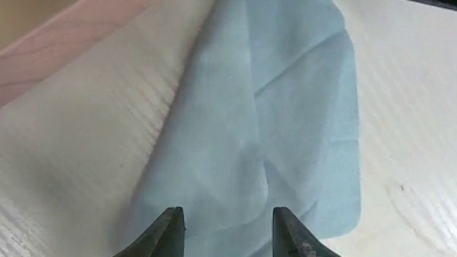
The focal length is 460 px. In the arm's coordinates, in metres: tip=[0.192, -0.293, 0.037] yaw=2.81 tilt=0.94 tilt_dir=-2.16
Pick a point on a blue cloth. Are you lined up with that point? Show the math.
Blue cloth: at (258, 138)
Where the gripper would land, going straight down: (205, 209)
Gap right in the image ≈ 0.022 m
Gap up in the image ≈ 0.028 m
Image right, in the arm's axes = (cos(yaw), sin(yaw)) = (cos(2.81), sin(2.81)) = (-0.946, 0.326)
Image up, in the arm's axes = (-sin(yaw), cos(yaw)) = (-0.326, -0.946)
Move = gap right × image right + gap up × image up = 0.022 × (-0.946, 0.326) + 0.028 × (-0.326, -0.946) = (-0.030, -0.019) m
Target = tip + move = (0.192, -0.293) + (-0.030, -0.019) = (0.162, -0.312) m
Length of the move = √((-0.030)² + (-0.019)²) = 0.036 m
Lined up (within 0.02 m)? 0.036 ≥ 0.02, so no
